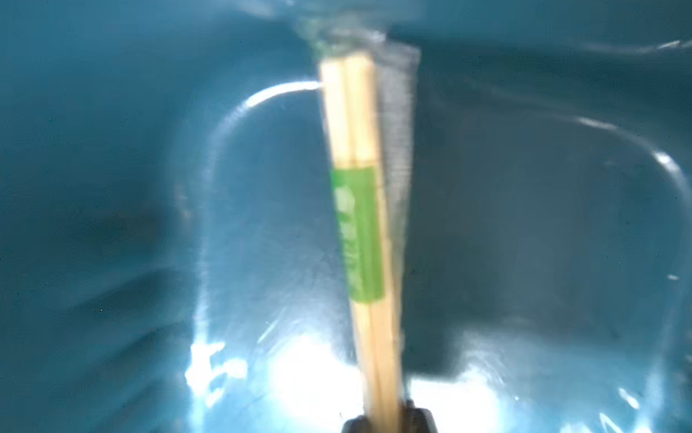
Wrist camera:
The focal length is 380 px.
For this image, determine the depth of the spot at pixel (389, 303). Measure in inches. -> 3.8in
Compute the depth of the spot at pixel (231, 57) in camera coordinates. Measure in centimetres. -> 8.2cm
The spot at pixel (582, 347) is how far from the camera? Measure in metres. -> 0.094m
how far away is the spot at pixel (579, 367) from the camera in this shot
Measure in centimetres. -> 9.5cm
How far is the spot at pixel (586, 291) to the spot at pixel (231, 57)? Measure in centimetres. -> 9.8cm
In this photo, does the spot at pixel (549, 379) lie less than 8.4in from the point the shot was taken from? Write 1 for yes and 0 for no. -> 1
